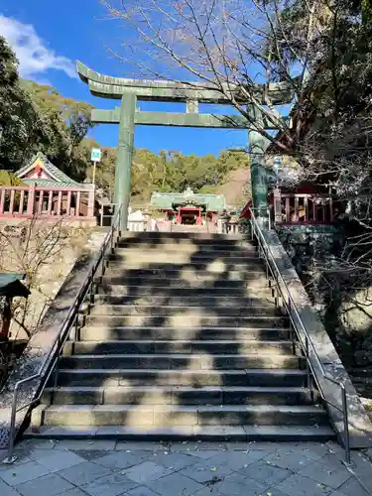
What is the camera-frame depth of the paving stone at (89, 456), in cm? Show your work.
Edge pixels: (73, 452), (108, 452)
Actual size across the line of sight ≈ 28.1 cm
Apparent size = 108 - 73 = 35 px
Focal length ≈ 350 px
Distance = focal length * actual size / apparent size = 350 * 28.1 / 35 = 281.0 cm
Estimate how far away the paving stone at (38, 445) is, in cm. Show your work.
Edge pixels: (16, 446), (55, 442)
Actual size across the line of sight ≈ 33.4 cm
Apparent size = sqrt((55 - 16)^2 + (446 - 442)^2) = 39 px
Distance = focal length * actual size / apparent size = 350 * 33.4 / 39 = 299.7 cm
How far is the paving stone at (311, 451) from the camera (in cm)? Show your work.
Edge pixels: (289, 450), (327, 449)
Actual size across the line of sight ≈ 32.3 cm
Apparent size = sqrt((327 - 289)^2 + (450 - 449)^2) = 38 px
Distance = focal length * actual size / apparent size = 350 * 32.3 / 38 = 297.5 cm
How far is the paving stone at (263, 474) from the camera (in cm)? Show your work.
Edge pixels: (244, 474), (292, 471)
Actual size across the line of sight ≈ 35.4 cm
Apparent size = sqrt((292 - 244)^2 + (474 - 471)^2) = 48 px
Distance = focal length * actual size / apparent size = 350 * 35.4 / 48 = 258.1 cm
